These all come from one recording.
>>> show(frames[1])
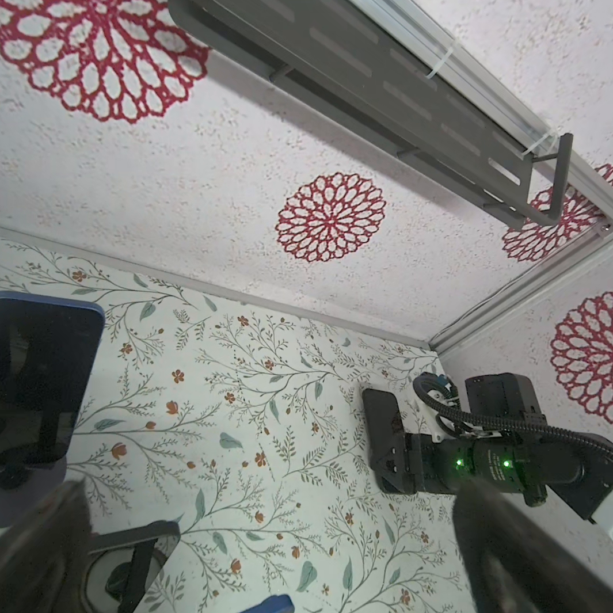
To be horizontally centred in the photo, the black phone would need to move right.
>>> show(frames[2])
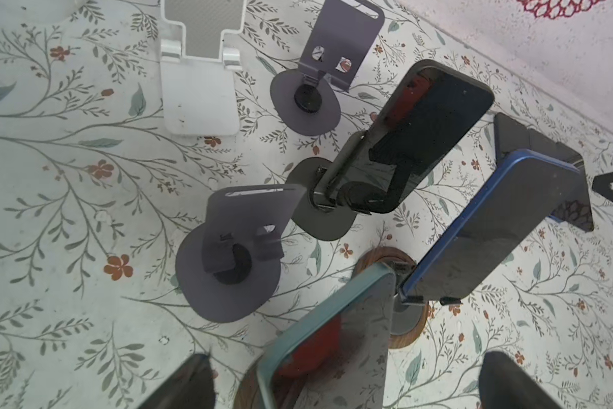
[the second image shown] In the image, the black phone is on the right.
